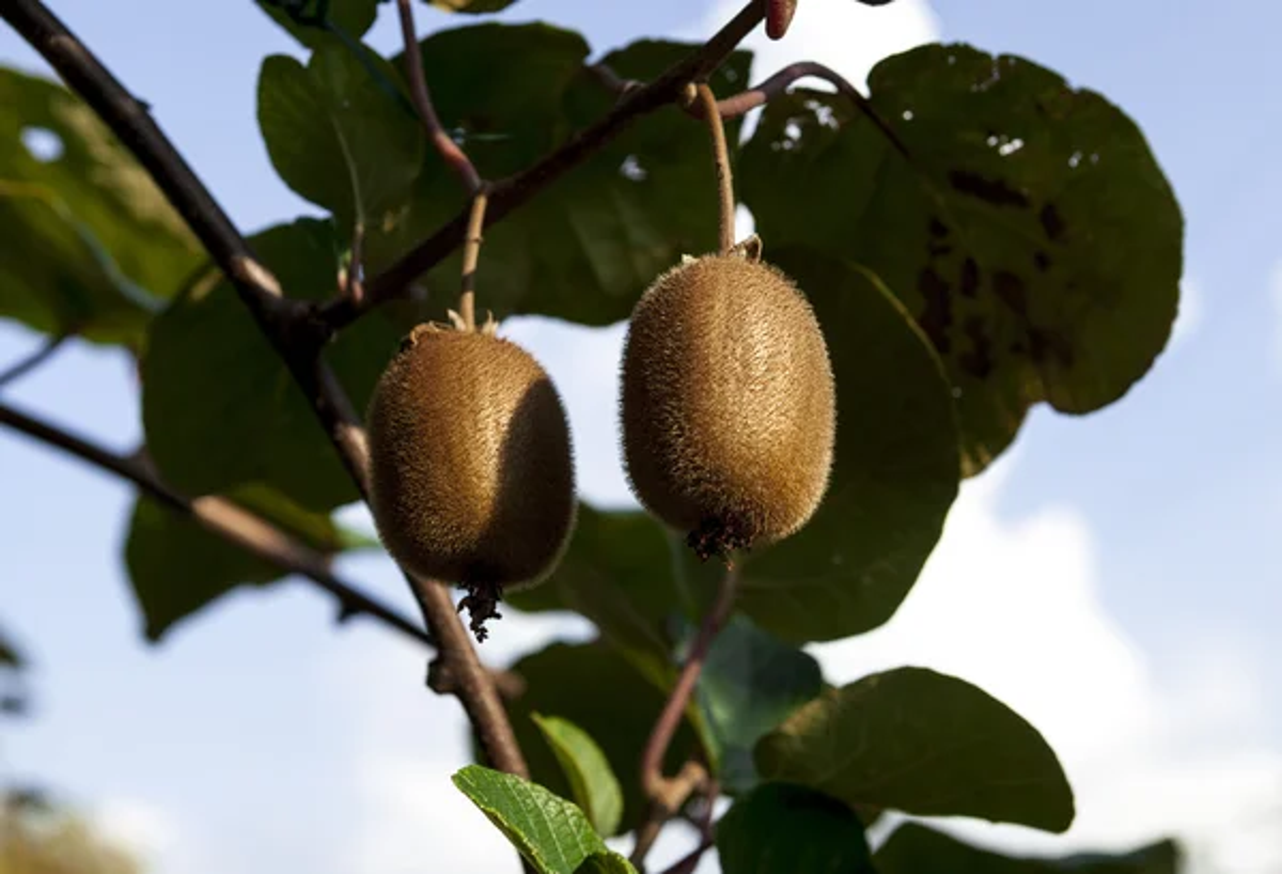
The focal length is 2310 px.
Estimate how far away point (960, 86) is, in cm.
47.2
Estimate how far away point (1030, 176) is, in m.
0.482
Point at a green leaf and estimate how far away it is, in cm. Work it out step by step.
Pixel: (988, 225)
Endpoints: (787, 97), (1163, 345)
Size in the image = √((1163 − 787)² + (345 − 97)²) = 450 px
Actual size ≈ 9.5 cm
Distance from the camera = focal length × actual size ÷ size in the image = 2310 × 9.5 ÷ 450 = 48.8 cm
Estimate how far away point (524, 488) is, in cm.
40.3
